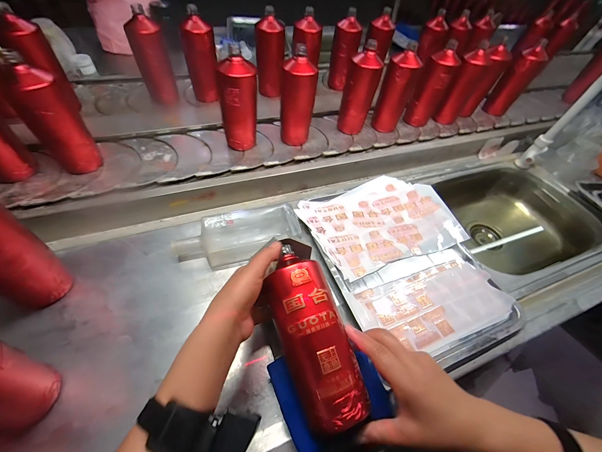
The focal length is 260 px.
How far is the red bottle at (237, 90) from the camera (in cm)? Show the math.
Opposite edges: (236, 42), (236, 150)
True span ≈ 24.3 cm
Span in the image = 150 − 42 = 108 px
Distance = focal length × true span ÷ span in the image = 260 × 24.3 ÷ 108 = 58.5 cm
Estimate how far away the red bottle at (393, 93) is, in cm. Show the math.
Opposite edges: (414, 42), (378, 132)
True span ≈ 25.9 cm
Span in the image = √((414 − 378)² + (132 − 42)²) = 97 px
Distance = focal length × true span ÷ span in the image = 260 × 25.9 ÷ 97 = 69.4 cm
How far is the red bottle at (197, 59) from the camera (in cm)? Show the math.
Opposite edges: (192, 3), (208, 102)
True span ≈ 27.6 cm
Span in the image = √((208 − 192)² + (102 − 3)²) = 100 px
Distance = focal length × true span ÷ span in the image = 260 × 27.6 ÷ 100 = 71.8 cm
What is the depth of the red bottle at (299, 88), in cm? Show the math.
Opposite edges: (301, 42), (294, 146)
True span ≈ 25.1 cm
Span in the image = √((301 − 294)² + (146 − 42)²) = 104 px
Distance = focal length × true span ÷ span in the image = 260 × 25.1 ÷ 104 = 62.8 cm
